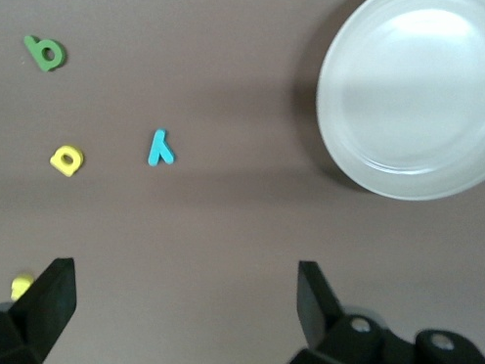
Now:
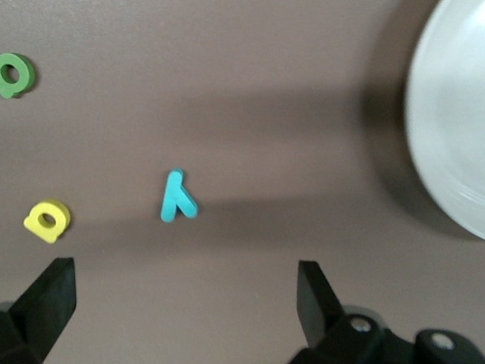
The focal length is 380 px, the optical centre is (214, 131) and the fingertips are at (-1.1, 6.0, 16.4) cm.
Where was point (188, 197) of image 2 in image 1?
[168, 148]
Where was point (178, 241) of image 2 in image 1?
[159, 181]
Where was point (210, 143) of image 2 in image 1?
[186, 112]
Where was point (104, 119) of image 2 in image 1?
[112, 90]
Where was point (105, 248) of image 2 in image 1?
[106, 182]
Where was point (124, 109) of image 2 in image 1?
[127, 84]
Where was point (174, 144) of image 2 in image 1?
[160, 111]
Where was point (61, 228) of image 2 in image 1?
[76, 166]
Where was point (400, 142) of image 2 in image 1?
[317, 125]
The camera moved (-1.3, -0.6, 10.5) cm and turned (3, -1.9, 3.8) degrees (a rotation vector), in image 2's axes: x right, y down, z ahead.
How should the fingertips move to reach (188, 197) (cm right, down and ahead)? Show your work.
In image 1: (168, 148)
Lens distortion: small
With the camera's turn undone = (168, 148) rotated by (-3, 1.9, -3.8) degrees = (182, 170)
Parallax in y = 170 − 197 = -27 px
Pixels from centre = 170 − 131 = 39 px
Depth = (focal length × move down − pixels from centre × move ahead) ÷ parallax = (380 × (-0.6) − 39 × 10.5) ÷ (-27) = (-228 − 409.5) ÷ (-27) = -637.5 ÷ (-27) = 23.6 cm
Right of the camera = (x − centre x) × depth ÷ focal length = (188 − 214) × 23.6 ÷ 380 = -1.6 cm
Down from the camera = (y − centre y) × depth ÷ focal length = (197 − 131) × 23.6 ÷ 380 = 4.1 cm
From the fingertips = (right, down, depth) − fingertips = (-1.6, 4.1, 23.6) − (-1.1, 6.0, 16.4) = (-0.5, -1.9, 7.2) cm
Is that point where the fingertips would close? no
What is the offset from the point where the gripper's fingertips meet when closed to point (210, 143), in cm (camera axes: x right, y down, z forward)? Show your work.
In image 1: (186, 112)
Lens distortion: small, but there's too little parallax to triangulate reliably
Depth ≈ 24.2 cm
Right of the camera = (x − centre x) × depth ÷ focal length = (210 − 214) × 24.2 ÷ 380 = -0.3 cm
Down from the camera = (y − centre y) × depth ÷ focal length = (143 − 131) × 24.2 ÷ 380 = 0.8 cm
From the fingertips = (right, down, depth) − fingertips = (-0.3, 0.8, 24.2) − (-1.1, 6.0, 16.4) = (0.8, -5.2, 7.8) cm
Is that point where the fingertips would close? no
